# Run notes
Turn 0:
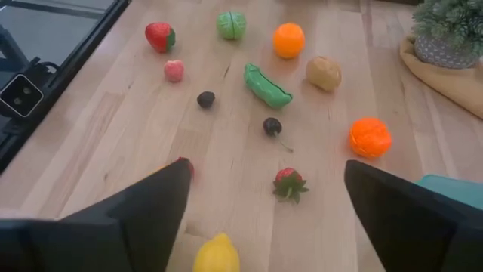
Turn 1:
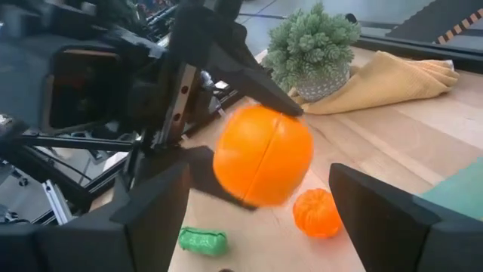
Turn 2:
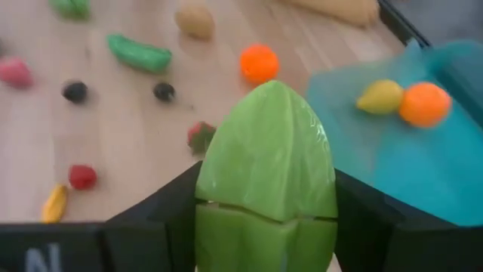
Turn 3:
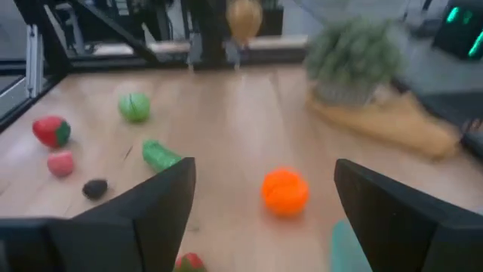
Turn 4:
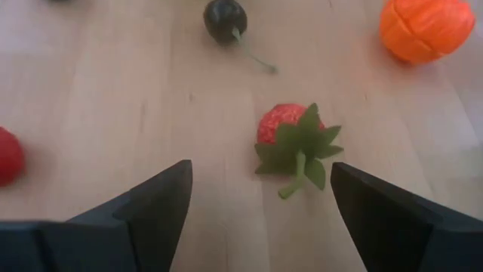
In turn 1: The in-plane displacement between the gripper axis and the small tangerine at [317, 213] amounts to 67 mm to the right and 107 mm down.
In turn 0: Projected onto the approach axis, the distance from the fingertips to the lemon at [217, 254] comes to 71 mm.
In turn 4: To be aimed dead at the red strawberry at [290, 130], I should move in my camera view up.
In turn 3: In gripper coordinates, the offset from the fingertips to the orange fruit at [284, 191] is 36 mm to the right, 92 mm down and 125 mm forward.
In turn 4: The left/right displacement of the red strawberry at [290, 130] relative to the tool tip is 9 mm to the right.
